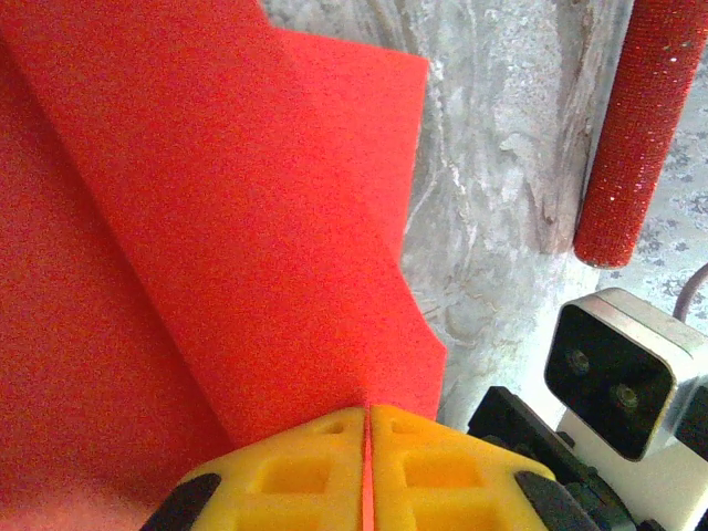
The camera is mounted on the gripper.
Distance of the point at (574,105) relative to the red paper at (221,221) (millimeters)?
About 221 millimeters.
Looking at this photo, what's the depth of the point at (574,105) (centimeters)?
22.1 centimeters.
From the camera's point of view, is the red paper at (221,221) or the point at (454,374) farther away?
I'd go with the point at (454,374).
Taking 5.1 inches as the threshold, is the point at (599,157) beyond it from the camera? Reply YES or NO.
YES
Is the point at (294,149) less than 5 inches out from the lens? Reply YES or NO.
YES
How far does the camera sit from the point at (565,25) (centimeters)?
The camera is 17.4 centimeters from the point at (565,25).
